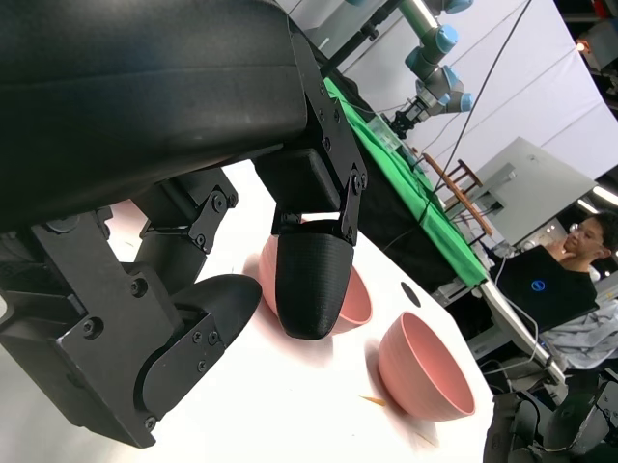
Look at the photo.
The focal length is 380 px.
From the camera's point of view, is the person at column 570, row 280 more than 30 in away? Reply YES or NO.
YES
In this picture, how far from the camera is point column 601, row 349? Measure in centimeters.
182.6 cm
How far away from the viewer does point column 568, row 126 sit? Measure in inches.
92.0 in
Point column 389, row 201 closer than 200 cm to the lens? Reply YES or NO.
YES
